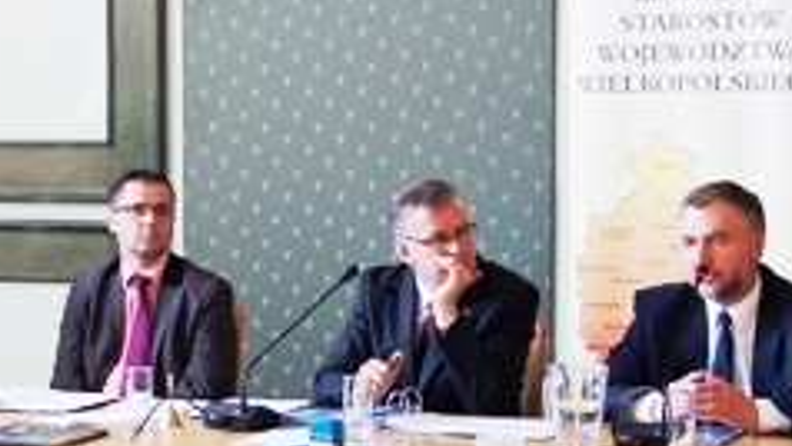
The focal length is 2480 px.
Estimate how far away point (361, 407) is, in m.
5.790
